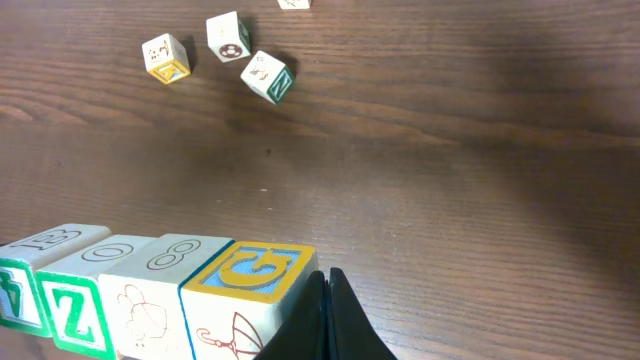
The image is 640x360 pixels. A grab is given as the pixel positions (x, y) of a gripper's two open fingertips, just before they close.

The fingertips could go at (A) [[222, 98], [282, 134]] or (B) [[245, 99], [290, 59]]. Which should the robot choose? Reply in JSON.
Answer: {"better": "B", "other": "misses"}

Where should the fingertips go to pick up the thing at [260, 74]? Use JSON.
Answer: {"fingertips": [[235, 73], [313, 90]]}

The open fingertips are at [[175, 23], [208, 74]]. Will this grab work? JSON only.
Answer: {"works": false, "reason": "slips"}

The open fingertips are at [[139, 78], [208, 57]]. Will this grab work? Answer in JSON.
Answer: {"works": true}

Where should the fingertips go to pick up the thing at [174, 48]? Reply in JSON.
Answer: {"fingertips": [[143, 94], [196, 29]]}

